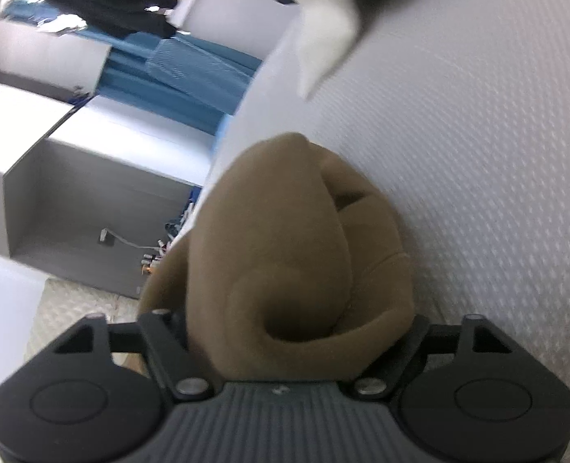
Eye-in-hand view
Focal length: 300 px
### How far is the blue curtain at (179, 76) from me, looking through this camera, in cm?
approximately 124.6 centimetres

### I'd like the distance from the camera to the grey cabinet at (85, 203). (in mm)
approximately 1388 millimetres

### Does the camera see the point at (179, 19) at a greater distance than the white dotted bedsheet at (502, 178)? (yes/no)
yes

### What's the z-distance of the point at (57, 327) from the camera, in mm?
approximately 1011 millimetres

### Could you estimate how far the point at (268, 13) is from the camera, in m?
approximately 1.655 metres

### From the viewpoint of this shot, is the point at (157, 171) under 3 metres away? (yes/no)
yes

